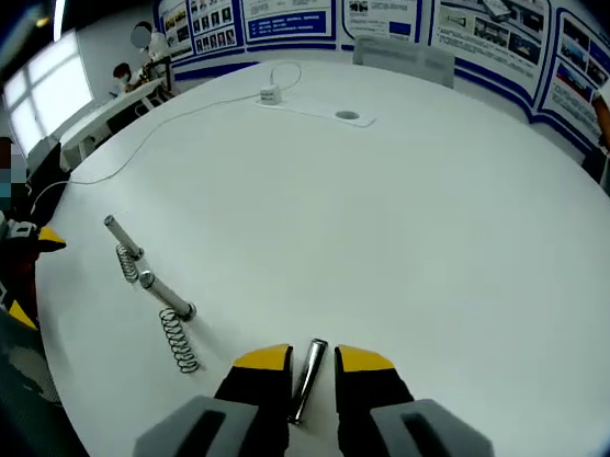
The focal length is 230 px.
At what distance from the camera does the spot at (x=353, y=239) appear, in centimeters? 19.8 centimeters
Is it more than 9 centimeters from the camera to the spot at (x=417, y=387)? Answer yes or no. Yes
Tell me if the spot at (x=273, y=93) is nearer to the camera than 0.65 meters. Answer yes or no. Yes
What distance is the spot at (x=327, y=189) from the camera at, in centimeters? 24.3 centimeters
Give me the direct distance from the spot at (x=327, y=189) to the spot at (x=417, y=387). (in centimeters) 20.3 centimeters
